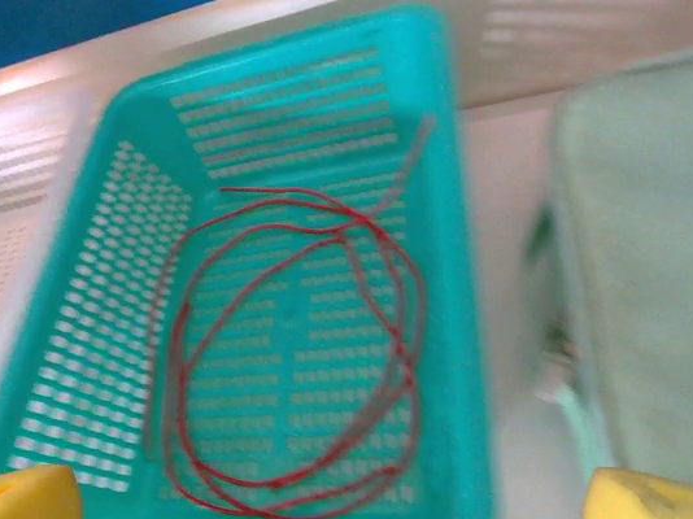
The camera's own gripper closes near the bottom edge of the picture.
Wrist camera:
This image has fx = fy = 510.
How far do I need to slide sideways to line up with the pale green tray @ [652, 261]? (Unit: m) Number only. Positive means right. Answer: +0.142
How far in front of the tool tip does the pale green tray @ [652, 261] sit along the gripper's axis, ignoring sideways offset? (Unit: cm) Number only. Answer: 14.2
